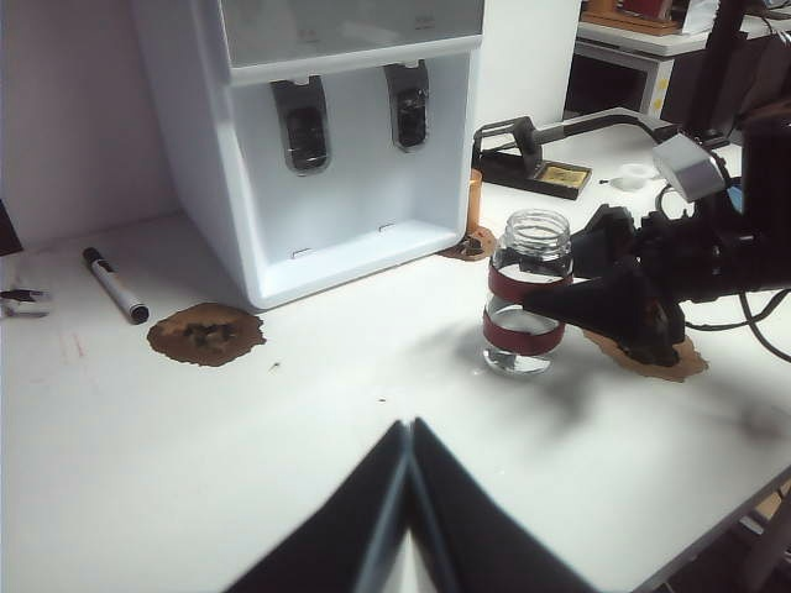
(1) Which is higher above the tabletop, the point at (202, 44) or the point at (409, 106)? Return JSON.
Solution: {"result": "point at (202, 44)"}
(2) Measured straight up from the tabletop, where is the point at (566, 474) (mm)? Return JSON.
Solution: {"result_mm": 0}
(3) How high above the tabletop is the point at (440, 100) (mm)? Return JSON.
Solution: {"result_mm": 161}
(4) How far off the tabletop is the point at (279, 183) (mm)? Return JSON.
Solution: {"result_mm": 106}
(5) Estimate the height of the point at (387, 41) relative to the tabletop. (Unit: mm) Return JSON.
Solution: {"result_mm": 228}
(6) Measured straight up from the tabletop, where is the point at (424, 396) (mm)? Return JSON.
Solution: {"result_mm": 0}
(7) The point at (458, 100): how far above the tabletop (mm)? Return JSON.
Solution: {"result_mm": 163}
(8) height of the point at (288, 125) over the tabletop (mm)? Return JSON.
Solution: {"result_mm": 174}
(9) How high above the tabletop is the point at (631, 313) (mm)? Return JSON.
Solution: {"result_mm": 98}
